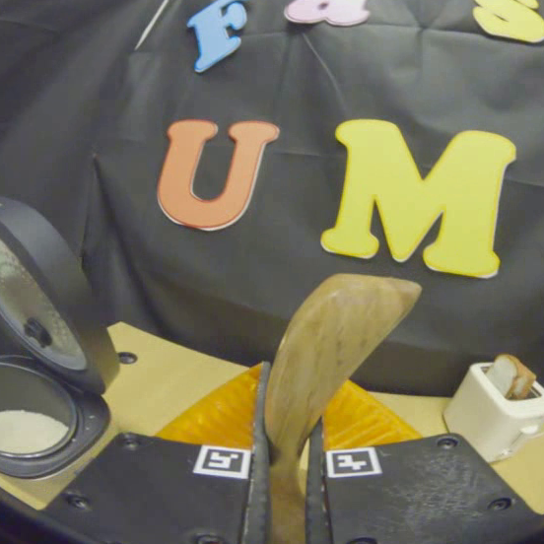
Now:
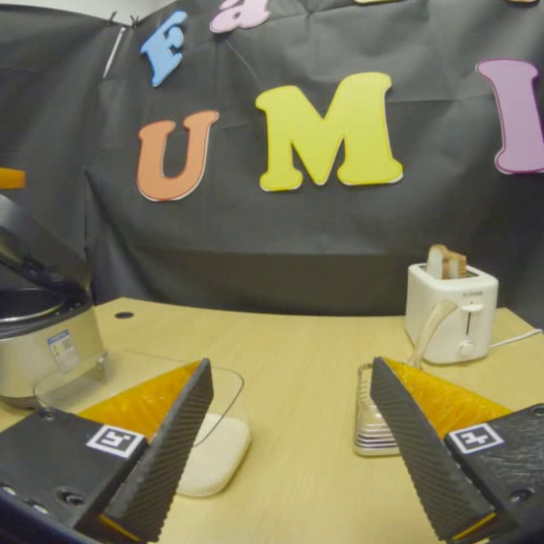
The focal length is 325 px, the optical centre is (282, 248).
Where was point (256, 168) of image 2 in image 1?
[320, 218]
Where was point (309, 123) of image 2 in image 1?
[404, 181]
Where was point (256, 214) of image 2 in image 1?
[307, 273]
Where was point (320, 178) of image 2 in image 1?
[401, 254]
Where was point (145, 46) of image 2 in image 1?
[194, 19]
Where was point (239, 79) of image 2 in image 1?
[317, 92]
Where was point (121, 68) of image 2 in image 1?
[160, 40]
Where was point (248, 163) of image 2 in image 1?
[309, 208]
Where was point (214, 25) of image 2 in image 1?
[290, 11]
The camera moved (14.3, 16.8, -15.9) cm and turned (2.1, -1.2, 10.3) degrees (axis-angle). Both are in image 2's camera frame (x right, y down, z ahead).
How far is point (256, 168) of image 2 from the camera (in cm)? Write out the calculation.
Match in image 1: (320, 218)
Lens distortion: too large to triangulate
Depth ≈ 80.3 cm
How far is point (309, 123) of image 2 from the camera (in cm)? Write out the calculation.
Match in image 1: (404, 181)
Lens distortion: too large to triangulate
Depth ≈ 72.7 cm
